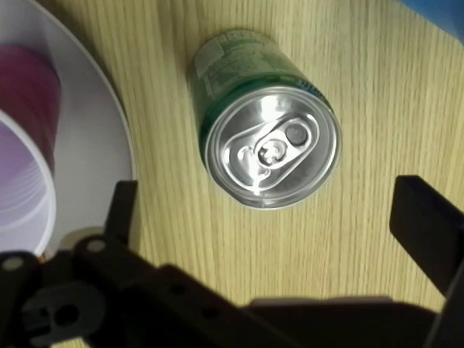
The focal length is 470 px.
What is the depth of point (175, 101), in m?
0.285
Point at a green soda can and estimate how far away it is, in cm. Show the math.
Position in the image: (266, 121)
Opposite edges: (206, 168), (303, 76)
Size in the image = √((303 - 206)² + (168 - 76)²) = 134 px
Real size ≈ 5.2 cm
Distance = focal length × real size / size in the image = 470 × 5.2 / 134 = 18.2 cm
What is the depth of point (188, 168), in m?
0.306
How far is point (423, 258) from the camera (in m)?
0.143
